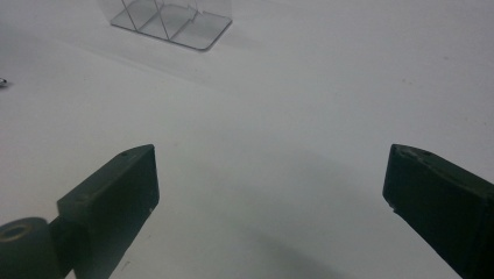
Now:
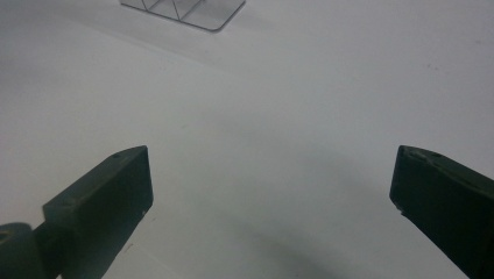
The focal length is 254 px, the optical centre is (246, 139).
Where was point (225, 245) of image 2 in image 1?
[219, 259]
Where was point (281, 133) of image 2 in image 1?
[269, 148]
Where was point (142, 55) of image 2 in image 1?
[133, 74]
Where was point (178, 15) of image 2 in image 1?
[168, 35]
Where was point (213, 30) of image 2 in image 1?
[202, 50]
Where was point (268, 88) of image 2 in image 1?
[256, 105]
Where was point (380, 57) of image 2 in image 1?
[359, 73]
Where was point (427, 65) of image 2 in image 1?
[401, 80]
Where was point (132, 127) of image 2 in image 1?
[125, 146]
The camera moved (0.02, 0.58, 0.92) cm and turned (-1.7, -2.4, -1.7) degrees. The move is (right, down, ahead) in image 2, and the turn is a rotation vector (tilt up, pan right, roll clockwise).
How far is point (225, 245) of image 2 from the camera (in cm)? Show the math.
Match in image 1: (219, 259)
Lens distortion: small
Without the rotation = (219, 259) rotated by (1.7, 2.4, 1.7) degrees = (227, 249)
Shift in y = 249 − 245 = 4 px, too small to triangulate
Estimated depth ≈ 13.8 cm
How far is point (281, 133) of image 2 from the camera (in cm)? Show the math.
Match in image 1: (269, 148)
Lens distortion: small
Without the rotation = (269, 148) rotated by (1.7, 2.4, 1.7) degrees = (280, 141)
Shift in y = 141 − 133 = 8 px, too small to triangulate
Estimated depth ≈ 17.3 cm
